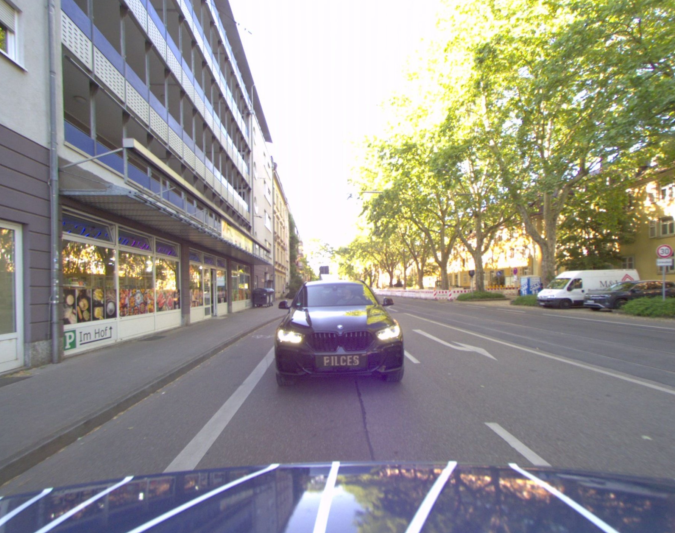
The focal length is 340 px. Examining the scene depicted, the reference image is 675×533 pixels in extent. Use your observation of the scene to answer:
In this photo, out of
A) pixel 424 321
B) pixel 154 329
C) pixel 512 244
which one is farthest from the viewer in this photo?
pixel 512 244

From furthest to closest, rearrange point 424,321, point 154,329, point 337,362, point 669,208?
1. point 669,208
2. point 424,321
3. point 154,329
4. point 337,362

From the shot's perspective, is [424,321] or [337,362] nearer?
[337,362]

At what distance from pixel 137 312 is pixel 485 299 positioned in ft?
103

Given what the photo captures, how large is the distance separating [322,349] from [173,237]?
8767mm

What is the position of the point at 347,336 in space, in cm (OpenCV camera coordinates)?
(15, 100, 484)

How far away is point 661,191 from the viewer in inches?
1140

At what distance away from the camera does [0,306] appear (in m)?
5.46

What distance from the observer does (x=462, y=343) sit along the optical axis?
947 centimetres

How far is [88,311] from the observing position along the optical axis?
7459mm

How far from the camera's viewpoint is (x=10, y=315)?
5.59 m

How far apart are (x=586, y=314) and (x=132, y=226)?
21.1 m

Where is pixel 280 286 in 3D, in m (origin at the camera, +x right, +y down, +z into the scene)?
(-7.10, 2.53, 42.60)

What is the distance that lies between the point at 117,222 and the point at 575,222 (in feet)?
116

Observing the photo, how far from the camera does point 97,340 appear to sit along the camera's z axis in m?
7.69

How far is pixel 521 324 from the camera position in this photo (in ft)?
44.1

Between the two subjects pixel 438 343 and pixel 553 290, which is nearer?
pixel 438 343

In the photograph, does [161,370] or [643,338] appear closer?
[161,370]

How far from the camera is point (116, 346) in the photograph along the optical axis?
27.4 ft

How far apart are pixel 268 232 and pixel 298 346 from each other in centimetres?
3029

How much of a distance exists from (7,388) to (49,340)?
3.52 ft

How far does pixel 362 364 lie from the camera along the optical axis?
4650mm

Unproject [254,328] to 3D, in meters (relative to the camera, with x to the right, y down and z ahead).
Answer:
(-3.25, 2.45, 13.39)
